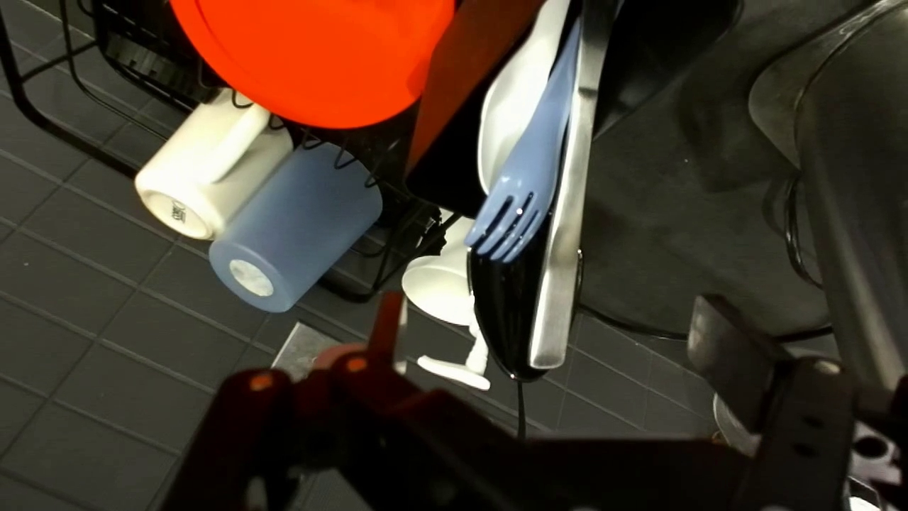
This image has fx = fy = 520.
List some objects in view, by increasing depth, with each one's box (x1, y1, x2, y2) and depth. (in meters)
1. white spoon: [477, 0, 570, 194]; 0.193 m
2. blue plastic fork: [465, 23, 579, 263]; 0.195 m
3. silver knife: [528, 0, 620, 369]; 0.215 m
4. red plate: [170, 0, 454, 128]; 0.314 m
5. black dish rack: [0, 0, 460, 303]; 0.358 m
6. white mug: [135, 89, 292, 239]; 0.372 m
7. blue plastic cup: [209, 143, 382, 312]; 0.392 m

